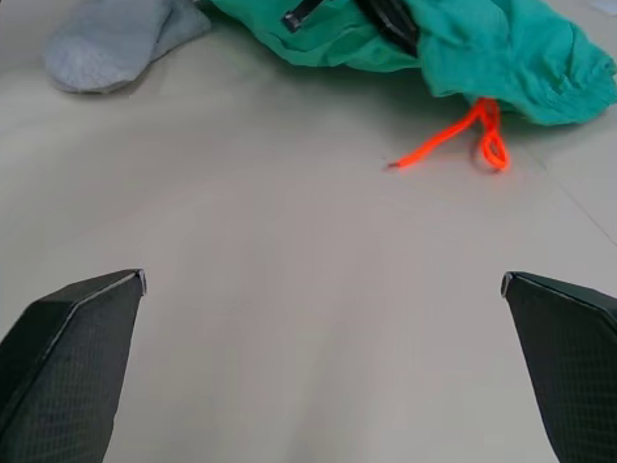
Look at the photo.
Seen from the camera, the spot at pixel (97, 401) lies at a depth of 0.08m.
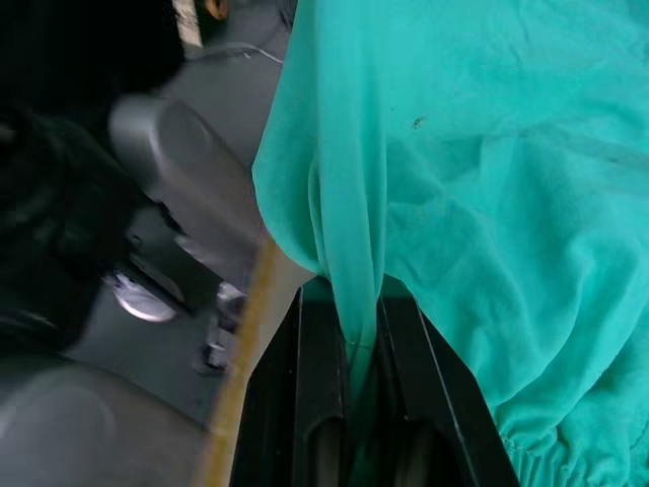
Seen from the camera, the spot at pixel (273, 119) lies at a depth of 0.09m.
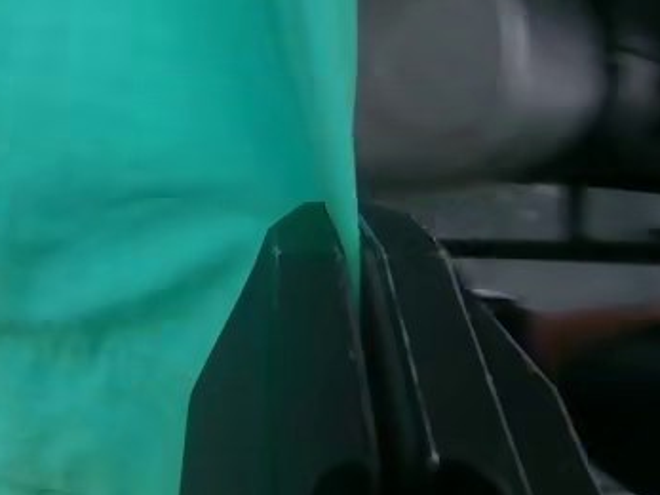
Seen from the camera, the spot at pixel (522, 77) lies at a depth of 0.31m.
